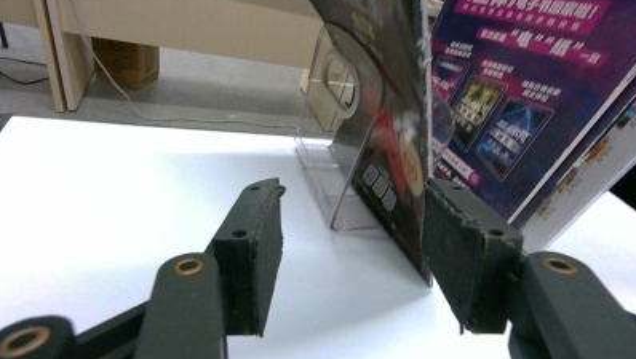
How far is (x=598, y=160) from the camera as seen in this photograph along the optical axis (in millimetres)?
306

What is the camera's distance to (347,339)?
0.239 meters

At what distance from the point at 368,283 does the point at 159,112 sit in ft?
5.217

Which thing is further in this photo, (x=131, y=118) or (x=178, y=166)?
(x=131, y=118)

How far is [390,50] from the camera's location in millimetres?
209

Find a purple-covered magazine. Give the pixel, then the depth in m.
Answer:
[531,91], 0.283 m

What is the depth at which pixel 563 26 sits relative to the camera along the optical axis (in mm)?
261

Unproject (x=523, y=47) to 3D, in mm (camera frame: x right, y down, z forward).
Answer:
(174, -112, 288)

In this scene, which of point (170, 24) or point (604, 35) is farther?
point (170, 24)

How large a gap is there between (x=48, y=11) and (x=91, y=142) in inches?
49.26

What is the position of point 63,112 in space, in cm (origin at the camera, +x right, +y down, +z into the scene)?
(-103.3, -27.2, 141.8)

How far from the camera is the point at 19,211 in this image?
256 mm

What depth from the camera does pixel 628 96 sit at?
0.771 ft

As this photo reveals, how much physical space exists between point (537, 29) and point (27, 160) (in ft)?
1.440

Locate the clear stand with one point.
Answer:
(344, 139)

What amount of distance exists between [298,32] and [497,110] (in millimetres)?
1335

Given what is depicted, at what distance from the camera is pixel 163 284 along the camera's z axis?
2.48 inches

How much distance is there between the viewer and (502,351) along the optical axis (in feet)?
0.862

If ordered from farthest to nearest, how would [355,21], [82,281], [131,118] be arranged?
[131,118], [355,21], [82,281]
